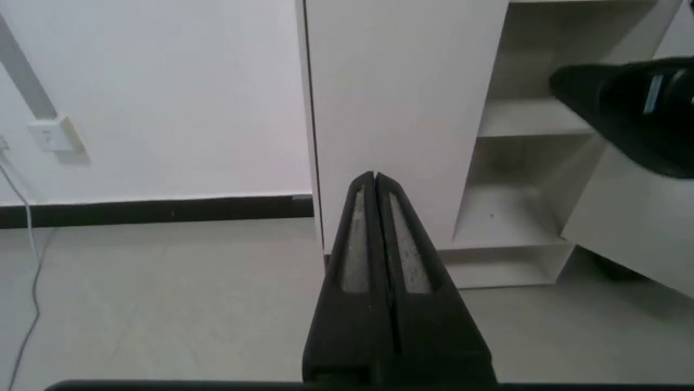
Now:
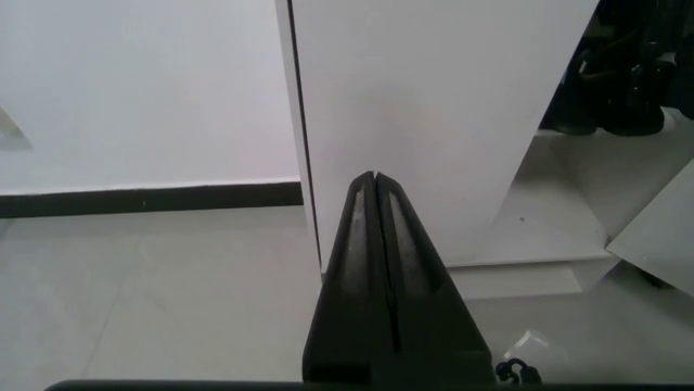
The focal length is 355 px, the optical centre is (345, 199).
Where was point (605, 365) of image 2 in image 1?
[567, 341]
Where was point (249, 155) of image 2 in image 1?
[266, 171]
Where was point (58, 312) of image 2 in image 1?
[97, 299]
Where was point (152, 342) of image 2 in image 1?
[178, 322]
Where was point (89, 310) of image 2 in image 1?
[124, 297]
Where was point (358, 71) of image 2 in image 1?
[352, 82]
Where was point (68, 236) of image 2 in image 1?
[108, 240]
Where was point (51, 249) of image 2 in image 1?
[93, 250]
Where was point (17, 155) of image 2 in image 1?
[79, 169]
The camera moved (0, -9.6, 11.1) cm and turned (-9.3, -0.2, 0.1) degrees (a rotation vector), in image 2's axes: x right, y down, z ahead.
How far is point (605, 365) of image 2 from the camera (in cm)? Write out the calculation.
In image 1: (567, 341)
Lens distortion: small
Corrected for the turn = (567, 341) rotated by (9.3, 0.2, -0.1) degrees = (558, 278)
Parallax in y = 278 - 365 = -87 px
Pixels from centre = 278 - 199 = 79 px
Depth = (focal length × move down - pixels from centre × move ahead) / parallax = (355 × (-9.6) - 79 × 11.1) / (-87) = (-3408 - 876.9) / (-87) = -4284.9 / (-87) = 49.3 cm
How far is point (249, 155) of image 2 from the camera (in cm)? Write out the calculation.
In image 1: (266, 171)
Lens distortion: small
Corrected for the turn = (266, 171) rotated by (9.3, 0.2, -0.1) degrees = (265, 112)
Parallax in y = 112 - 155 = -43 px
Pixels from centre = 112 - 199 = -87 px
Depth = (focal length × move down - pixels from centre × move ahead) / parallax = (355 × (-9.6) - (-87) × 11.1) / (-43) = (-3408 - (-965.7)) / (-43) = -2442.3 / (-43) = 56.8 cm
